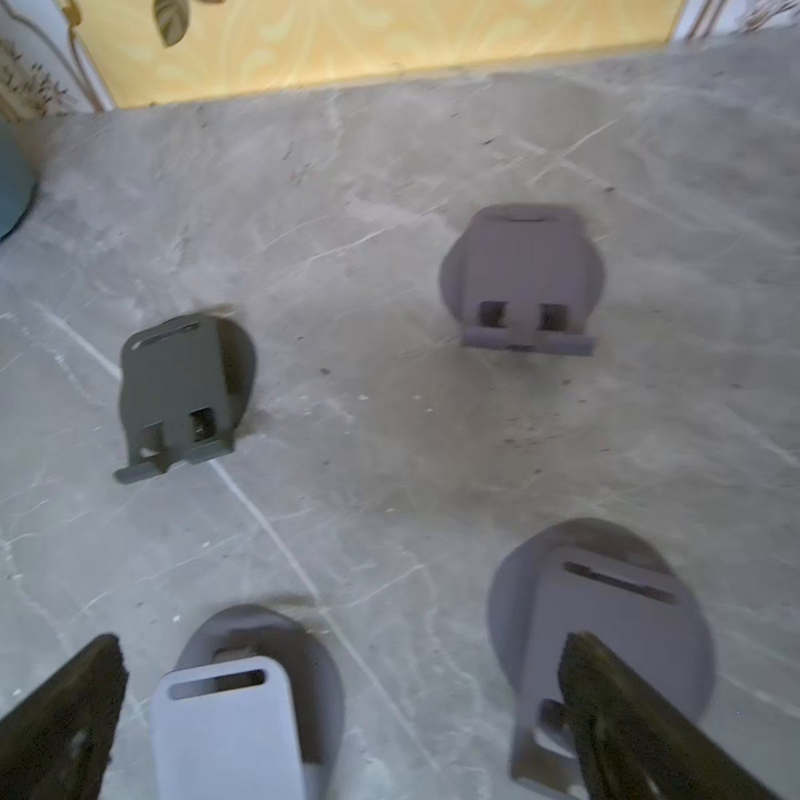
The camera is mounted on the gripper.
A grasp on the grey sheet-metal phone stand near (522, 271) requires a jaw opening of about 9 cm.
The grey sheet-metal phone stand near (522, 271) sits 24 cm from the camera.
